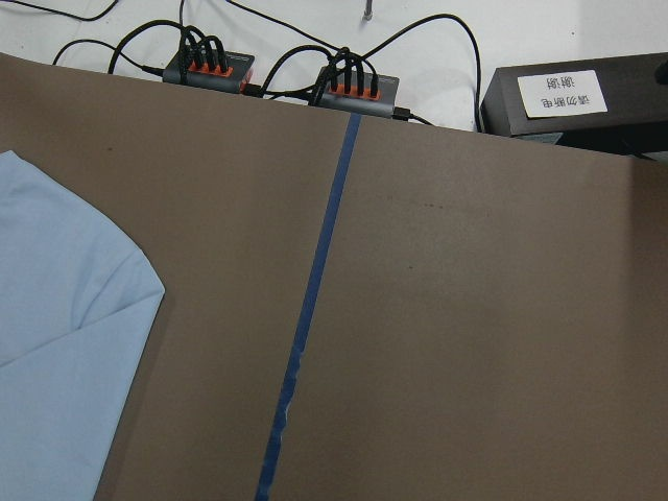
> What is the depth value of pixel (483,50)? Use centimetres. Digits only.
58.5
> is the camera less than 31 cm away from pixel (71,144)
Nope.
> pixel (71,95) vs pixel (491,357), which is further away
pixel (71,95)
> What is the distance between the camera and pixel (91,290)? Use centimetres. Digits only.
40.6
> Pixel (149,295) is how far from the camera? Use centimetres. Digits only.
40.1
